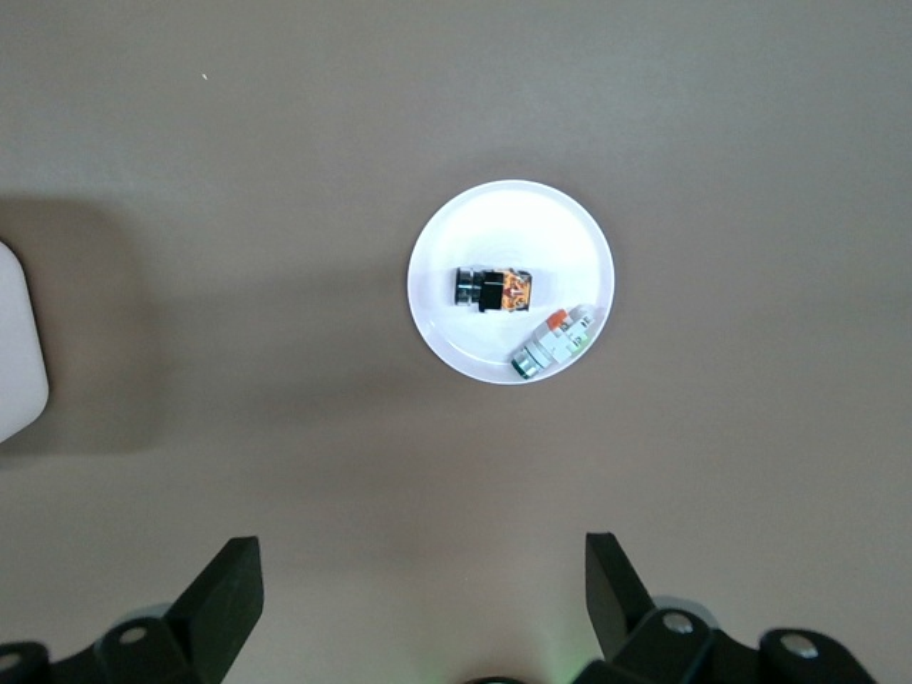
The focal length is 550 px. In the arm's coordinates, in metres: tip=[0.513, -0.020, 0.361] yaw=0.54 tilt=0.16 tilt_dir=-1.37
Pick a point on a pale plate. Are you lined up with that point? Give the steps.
Pale plate: pixel (505, 224)
Going straight down, the gripper lands at: (463, 305)
Error right in the picture ≈ 0.038 m
Error up in the picture ≈ 0.074 m
Picture right, in the arm's axes = (cos(yaw), sin(yaw)) = (cos(0.54), sin(0.54)) = (0.858, 0.514)
Picture up, in the arm's axes = (-sin(yaw), cos(yaw)) = (-0.514, 0.858)
Move = error right × picture right + error up × picture up = 0.038 × (0.858, 0.514) + 0.074 × (-0.514, 0.858) = (-0.005, 0.083) m
New position = tip + move = (0.513, -0.020) + (-0.005, 0.083) = (0.508, 0.063) m
Length of the move = √((-0.005)² + 0.083²) = 0.083 m
Lined up (within 0.02 m)? 0.083 ≥ 0.02, so no
